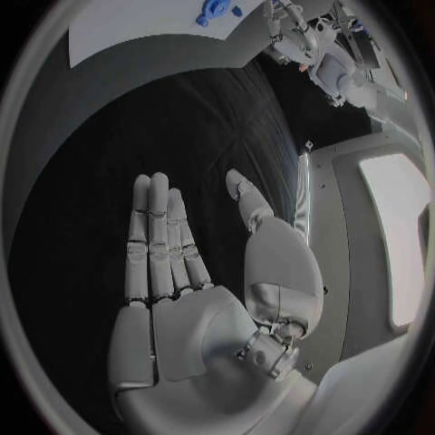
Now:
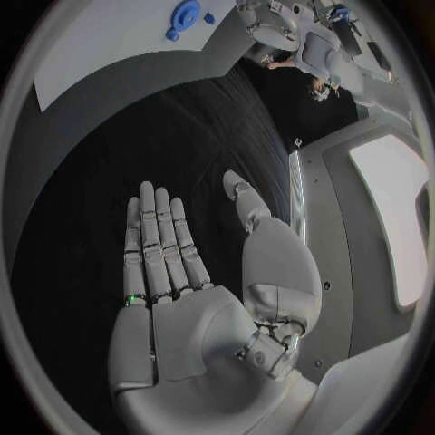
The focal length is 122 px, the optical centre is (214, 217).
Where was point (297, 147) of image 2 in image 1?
[308, 149]
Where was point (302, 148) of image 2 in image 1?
[312, 151]
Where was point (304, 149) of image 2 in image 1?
[314, 152]
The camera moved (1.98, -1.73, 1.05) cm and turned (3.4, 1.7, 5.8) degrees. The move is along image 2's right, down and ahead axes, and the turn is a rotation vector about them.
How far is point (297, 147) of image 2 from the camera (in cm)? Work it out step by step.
Match in image 1: (308, 149)
Lens distortion: too large to triangulate
Depth: about 229.4 cm
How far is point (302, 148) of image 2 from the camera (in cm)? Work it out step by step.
Match in image 1: (312, 151)
Lens distortion: too large to triangulate
Depth: about 222.8 cm
